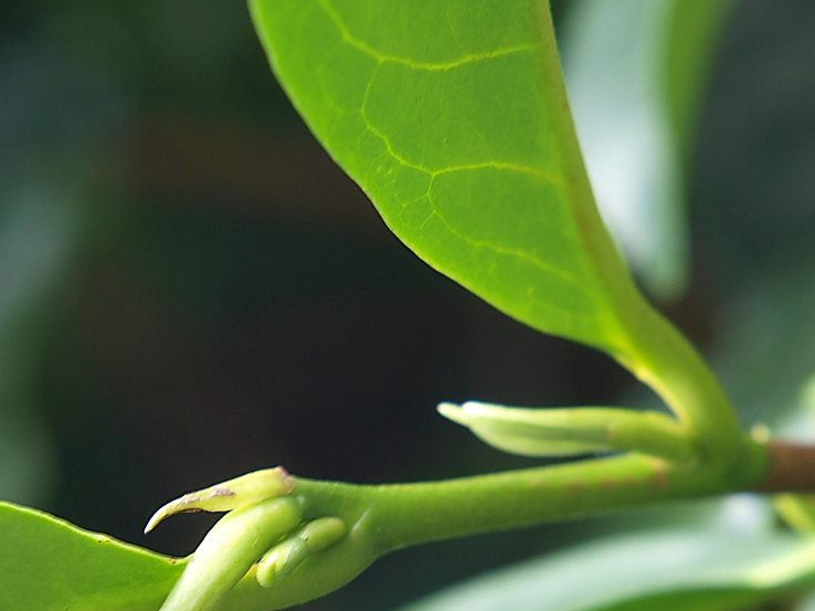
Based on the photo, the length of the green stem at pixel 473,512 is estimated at 2.8 cm.
